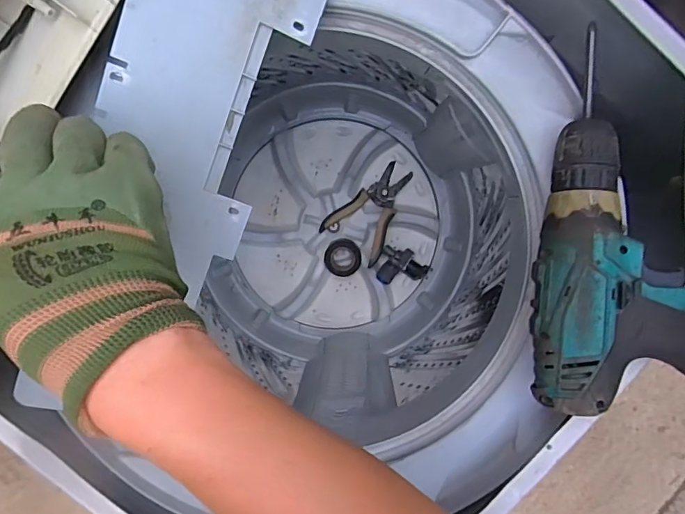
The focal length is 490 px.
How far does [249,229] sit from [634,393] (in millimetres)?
983

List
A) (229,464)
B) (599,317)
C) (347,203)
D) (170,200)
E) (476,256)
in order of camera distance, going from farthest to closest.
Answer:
1. (347,203)
2. (476,256)
3. (170,200)
4. (599,317)
5. (229,464)

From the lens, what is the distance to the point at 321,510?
0.694 feet

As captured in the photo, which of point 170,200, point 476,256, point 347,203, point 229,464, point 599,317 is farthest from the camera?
point 347,203

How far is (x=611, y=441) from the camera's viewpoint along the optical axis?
1160mm

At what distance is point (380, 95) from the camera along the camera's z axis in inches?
27.35

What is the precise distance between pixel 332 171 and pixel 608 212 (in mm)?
505

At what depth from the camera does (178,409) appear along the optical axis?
21.1 centimetres

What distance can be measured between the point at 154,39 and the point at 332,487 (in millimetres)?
283

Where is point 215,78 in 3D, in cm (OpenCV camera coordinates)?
(-8.5, -12.0, 32.7)

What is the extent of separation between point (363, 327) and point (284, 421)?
0.587 meters

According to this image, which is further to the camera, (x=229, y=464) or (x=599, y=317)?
(x=599, y=317)

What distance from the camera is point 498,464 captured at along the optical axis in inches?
14.80

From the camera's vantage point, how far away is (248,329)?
2.412 feet

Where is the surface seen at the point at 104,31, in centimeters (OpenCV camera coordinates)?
(-15.1, -14.2, 30.8)

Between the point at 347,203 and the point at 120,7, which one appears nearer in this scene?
the point at 120,7

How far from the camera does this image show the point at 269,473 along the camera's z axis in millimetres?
216

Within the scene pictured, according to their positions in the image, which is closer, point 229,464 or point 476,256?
point 229,464

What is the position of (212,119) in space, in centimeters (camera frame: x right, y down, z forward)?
(-8.9, -9.4, 33.4)

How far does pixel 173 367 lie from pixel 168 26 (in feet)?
0.726

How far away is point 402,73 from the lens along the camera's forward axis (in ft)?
2.146

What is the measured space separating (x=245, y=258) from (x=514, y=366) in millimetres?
496

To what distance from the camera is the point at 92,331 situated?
0.211 meters
